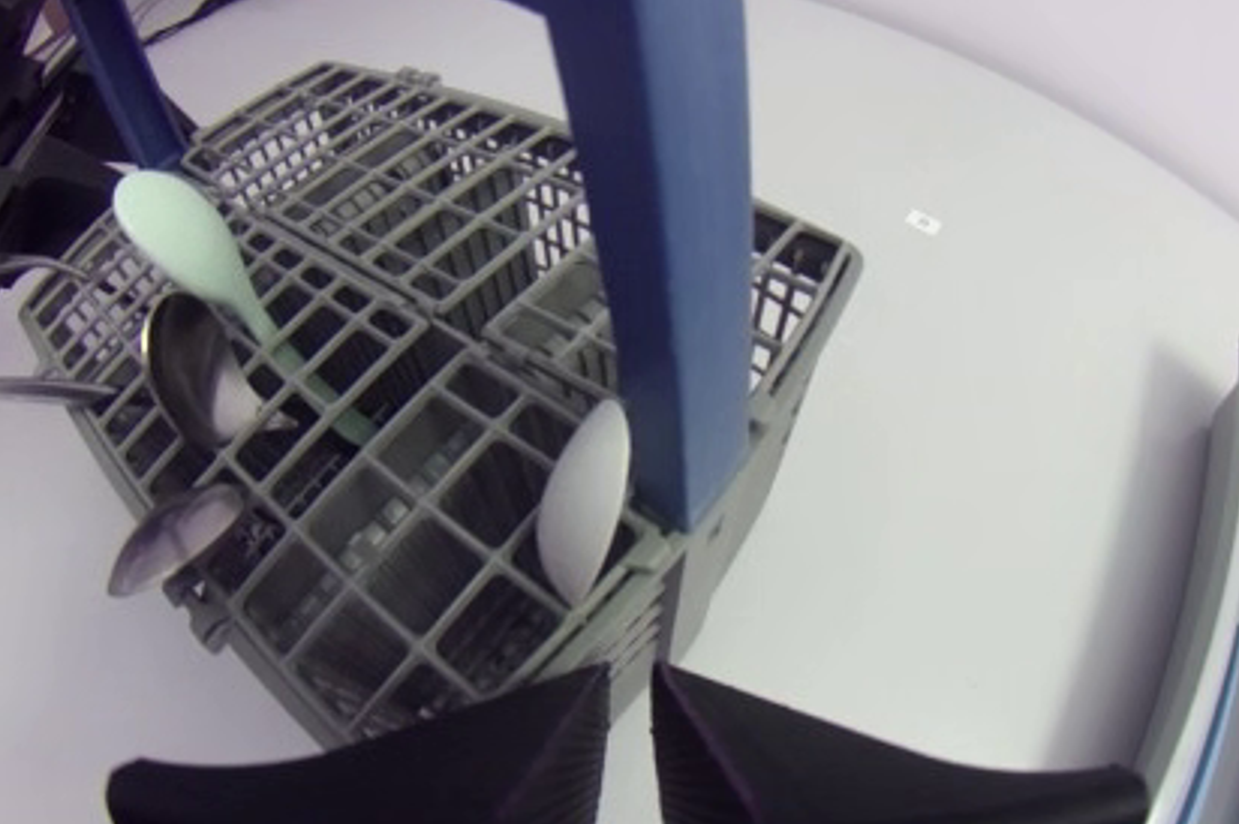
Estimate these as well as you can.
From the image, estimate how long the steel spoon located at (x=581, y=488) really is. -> 2.8 cm.
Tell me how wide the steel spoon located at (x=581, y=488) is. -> 1.2 cm.
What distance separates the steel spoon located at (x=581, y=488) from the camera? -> 9.5 cm.
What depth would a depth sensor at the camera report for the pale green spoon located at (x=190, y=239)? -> 10.8 cm.
